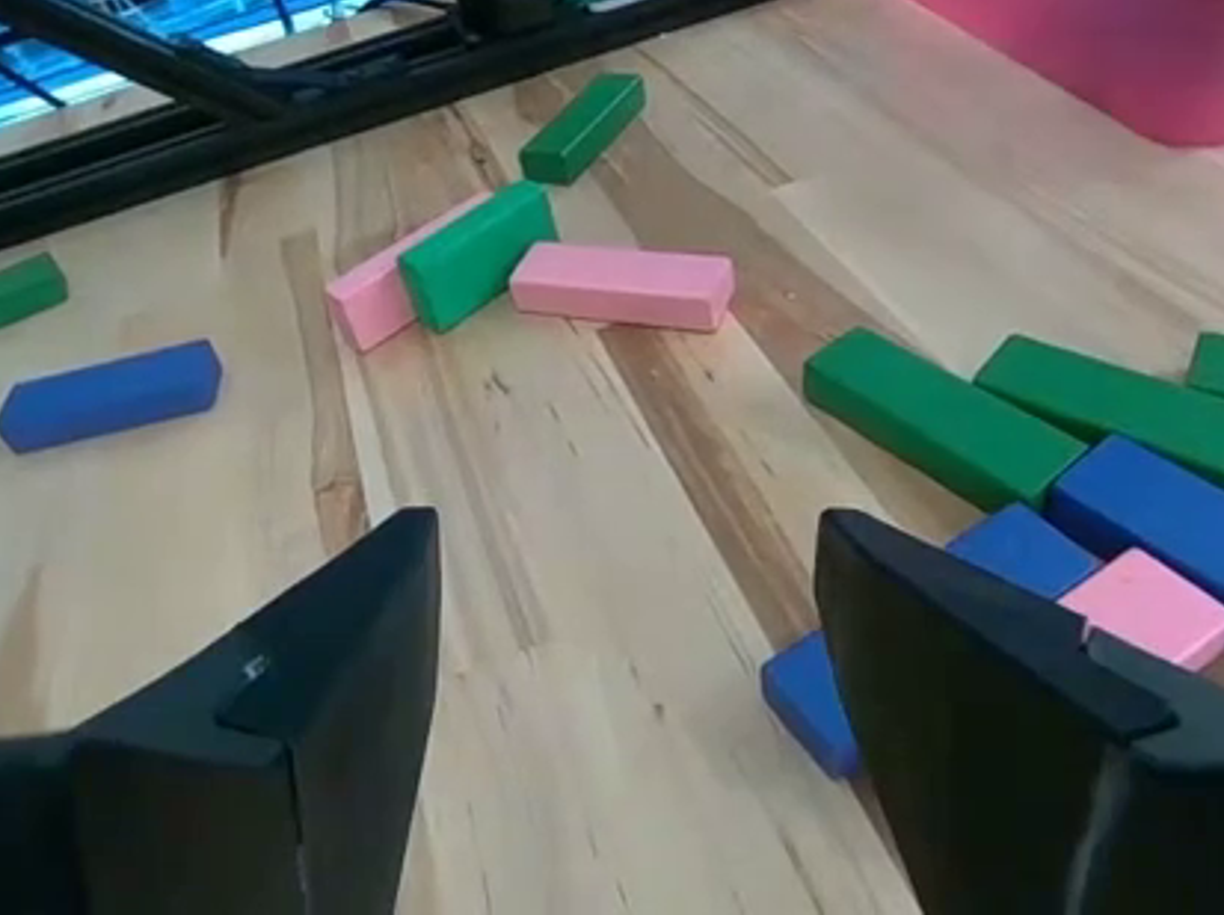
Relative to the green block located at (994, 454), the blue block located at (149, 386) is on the left in the image.
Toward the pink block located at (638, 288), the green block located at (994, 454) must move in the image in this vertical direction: up.
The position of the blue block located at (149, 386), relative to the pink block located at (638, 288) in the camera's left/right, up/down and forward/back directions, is 169 mm to the left, 32 mm down and 15 mm forward.
